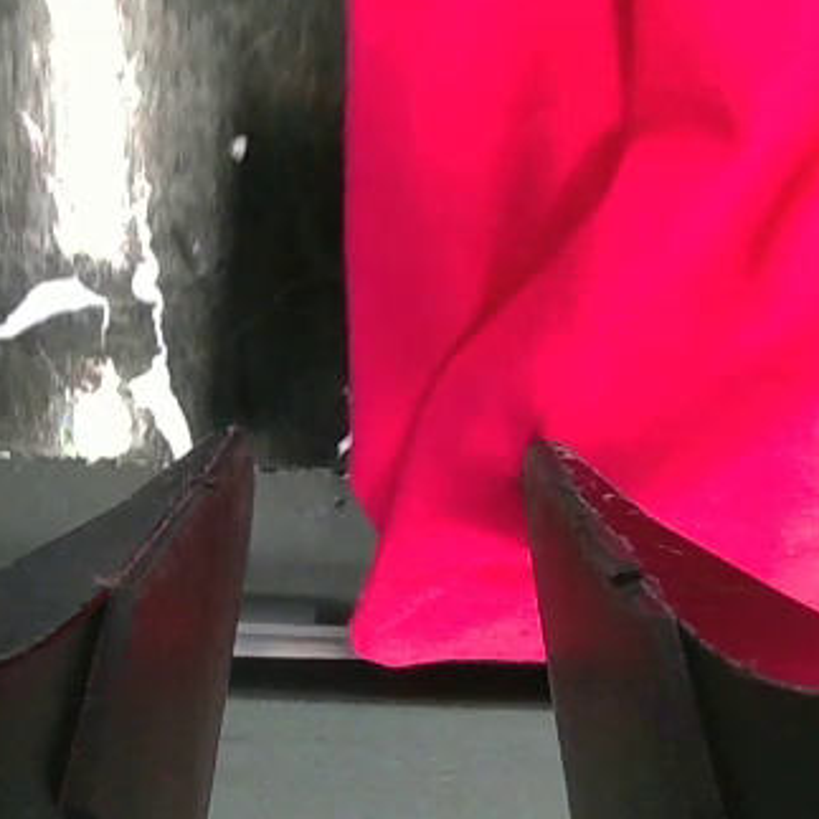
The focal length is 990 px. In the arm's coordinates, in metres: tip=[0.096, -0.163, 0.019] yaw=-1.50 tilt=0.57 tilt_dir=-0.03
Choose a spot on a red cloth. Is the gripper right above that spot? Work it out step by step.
Red cloth: at (802, 107)
Going straight down, the gripper lands at: (386, 472)
Offset right in the picture ≈ 0.057 m
Offset up in the picture ≈ 0.054 m
Picture right, in the arm's axes = (cos(yaw), sin(yaw)) = (cos(-1.50), sin(-1.50)) = (0.071, -0.997)
Picture up, in the arm's axes = (-sin(yaw), cos(yaw)) = (0.997, 0.071)
Move = offset right × picture right + offset up × picture up = 0.057 × (0.071, -0.997) + 0.054 × (0.997, 0.071) = (0.058, -0.053) m
Goal = tip + move = (0.096, -0.163) + (0.058, -0.053) = (0.154, -0.216) m
Length of the move = √(0.058² + (-0.053)²) = 0.079 m
Lined up (within 0.02 m)? 0.079 ≥ 0.02, so no
